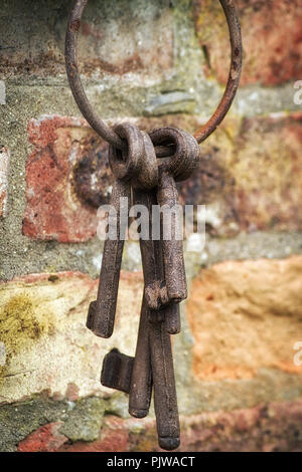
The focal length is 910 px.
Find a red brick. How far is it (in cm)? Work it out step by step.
Position in the image: (58, 180)
Edges: (58, 240), (59, 116)
Size in the image = √((59 - 58)² + (240 - 116)²) = 124 px
True size ≈ 6.7 cm
Distance from the camera = focal length × true size / size in the image = 910 × 6.7 / 124 = 49.2 cm
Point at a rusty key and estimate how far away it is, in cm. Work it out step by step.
Position in the image: (149, 266)
Edges: (141, 417), (147, 136)
Size in the image = √((147 - 141)² + (417 - 136)²) = 281 px
True size ≈ 14.0 cm
Distance from the camera = focal length × true size / size in the image = 910 × 14.0 / 281 = 45.3 cm
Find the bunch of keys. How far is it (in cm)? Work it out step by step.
Position in the image: (156, 274)
Edges: (150, 133), (159, 443)
Size in the image = √((159 - 150)² + (443 - 133)²) = 310 px
True size ≈ 15.1 cm
Distance from the camera = focal length × true size / size in the image = 910 × 15.1 / 310 = 44.3 cm
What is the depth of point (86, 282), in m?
0.507
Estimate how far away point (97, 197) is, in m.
0.511
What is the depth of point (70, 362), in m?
0.497
